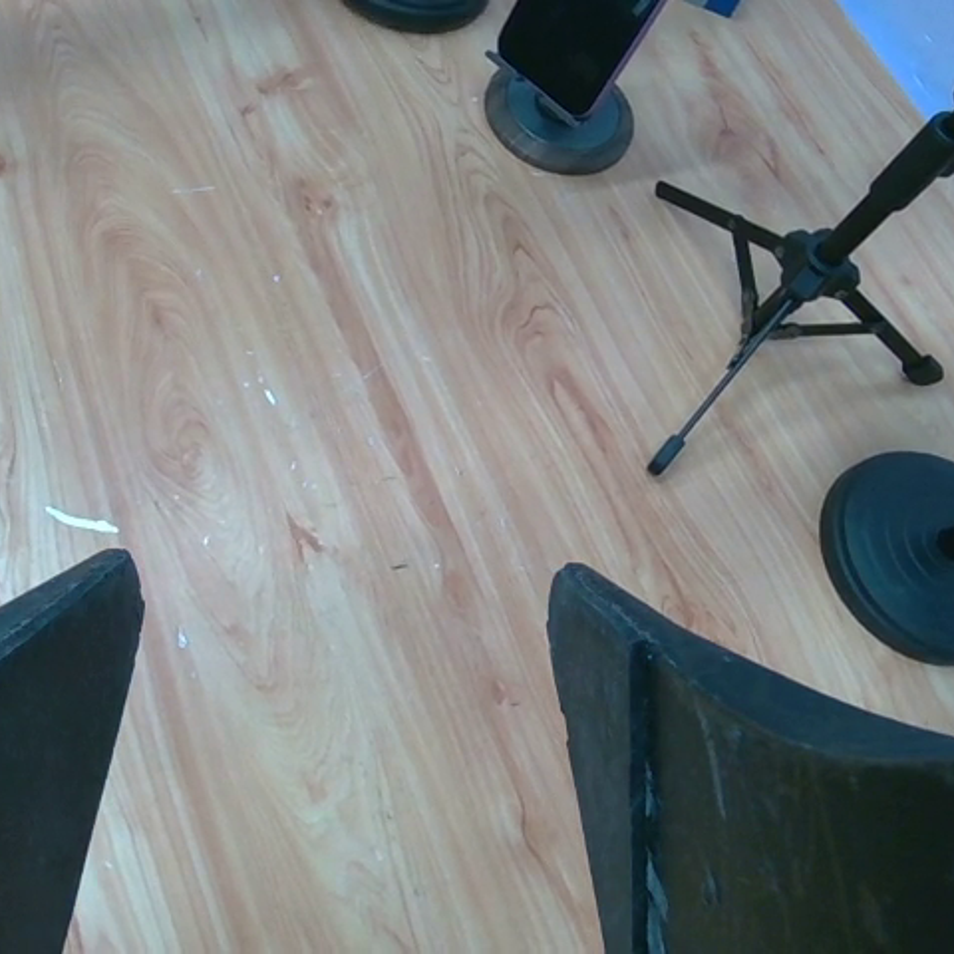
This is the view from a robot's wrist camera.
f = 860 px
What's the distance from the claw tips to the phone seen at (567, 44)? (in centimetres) 39.9
